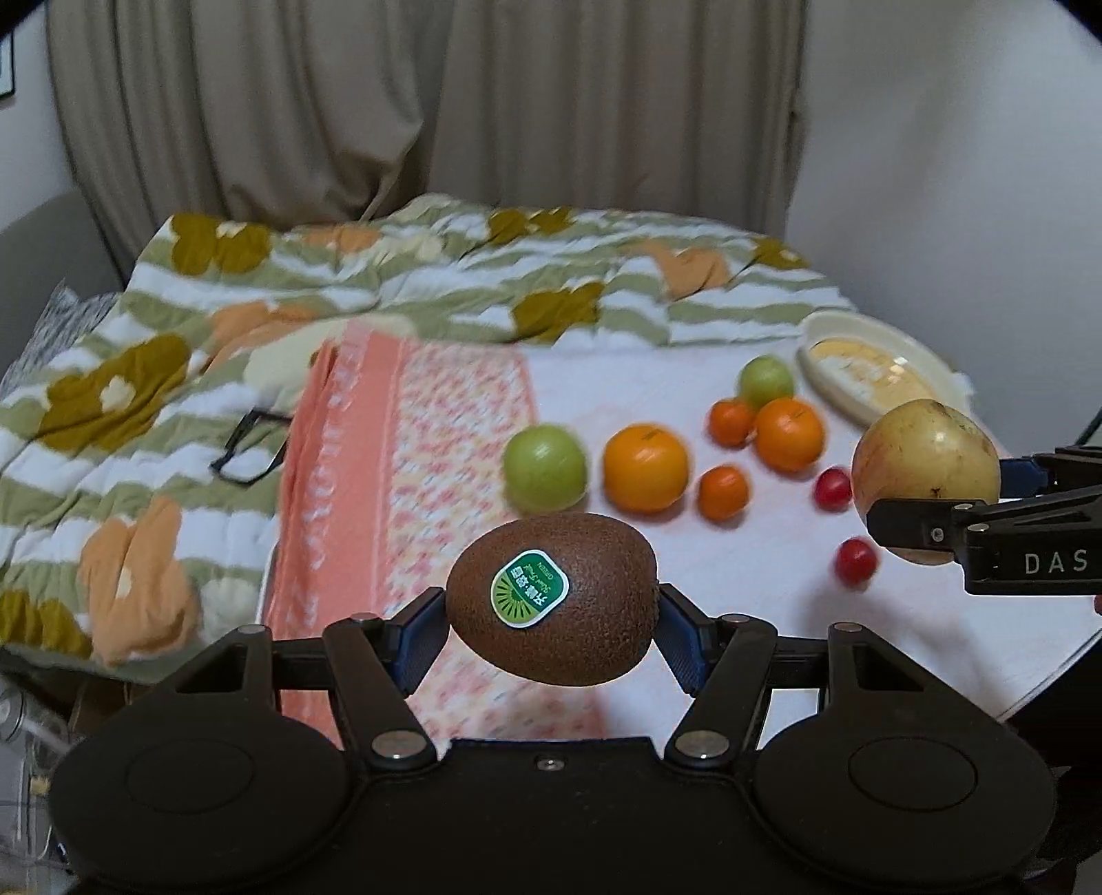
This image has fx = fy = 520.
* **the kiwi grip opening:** 5.8 cm
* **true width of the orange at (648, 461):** 5.5 cm
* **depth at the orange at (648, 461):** 30.9 cm
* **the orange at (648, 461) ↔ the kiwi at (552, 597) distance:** 19.5 cm
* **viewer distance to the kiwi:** 12.8 cm
